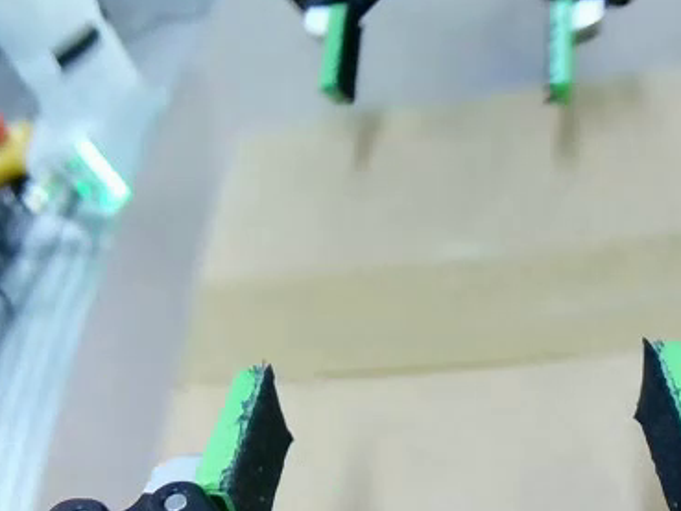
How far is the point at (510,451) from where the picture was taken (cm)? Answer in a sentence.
That's 20.8 cm.

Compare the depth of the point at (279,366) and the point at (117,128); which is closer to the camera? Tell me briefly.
The point at (279,366), it seems.

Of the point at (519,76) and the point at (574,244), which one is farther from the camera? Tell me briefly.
Looks like the point at (519,76).

